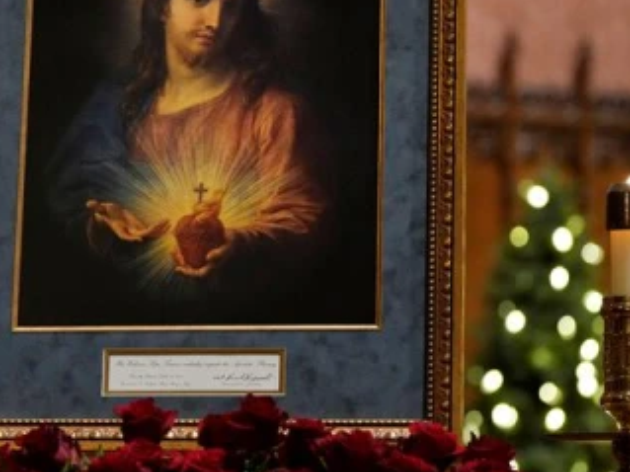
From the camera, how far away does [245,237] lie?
252cm

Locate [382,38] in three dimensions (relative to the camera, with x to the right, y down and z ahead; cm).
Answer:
(7, -22, 257)

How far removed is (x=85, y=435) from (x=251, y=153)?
36cm

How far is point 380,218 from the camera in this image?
8.25ft

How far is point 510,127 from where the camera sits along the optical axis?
13782mm

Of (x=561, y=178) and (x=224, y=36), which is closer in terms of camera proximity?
(x=224, y=36)

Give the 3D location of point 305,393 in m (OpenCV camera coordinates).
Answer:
(-0.01, 0.17, 2.47)

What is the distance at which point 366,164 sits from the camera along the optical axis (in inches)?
99.8

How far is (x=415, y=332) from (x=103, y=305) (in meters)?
0.34

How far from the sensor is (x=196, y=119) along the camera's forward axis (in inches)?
101

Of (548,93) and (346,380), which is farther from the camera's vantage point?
(548,93)

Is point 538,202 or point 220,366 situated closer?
point 220,366

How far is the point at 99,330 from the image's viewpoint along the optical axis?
2.50 m

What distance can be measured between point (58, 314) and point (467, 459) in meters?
0.63

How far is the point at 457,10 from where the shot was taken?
2549 millimetres

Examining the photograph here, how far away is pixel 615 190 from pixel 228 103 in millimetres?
448

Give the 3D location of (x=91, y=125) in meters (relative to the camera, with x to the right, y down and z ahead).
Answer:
(-0.25, -0.12, 2.57)

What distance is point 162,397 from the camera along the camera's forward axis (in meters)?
2.47

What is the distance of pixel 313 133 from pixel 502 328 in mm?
9491

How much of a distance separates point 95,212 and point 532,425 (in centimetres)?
928

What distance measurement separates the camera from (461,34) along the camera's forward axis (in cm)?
255
